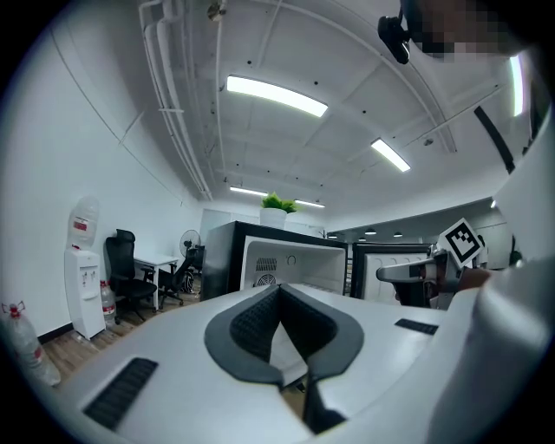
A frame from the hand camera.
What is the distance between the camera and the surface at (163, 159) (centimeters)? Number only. 190.0
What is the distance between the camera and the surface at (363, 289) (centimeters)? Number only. 36.0
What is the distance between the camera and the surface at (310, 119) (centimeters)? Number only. 213.4
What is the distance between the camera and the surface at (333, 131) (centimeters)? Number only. 229.6
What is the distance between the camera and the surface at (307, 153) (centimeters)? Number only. 302.5
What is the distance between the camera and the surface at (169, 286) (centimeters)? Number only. 167.2
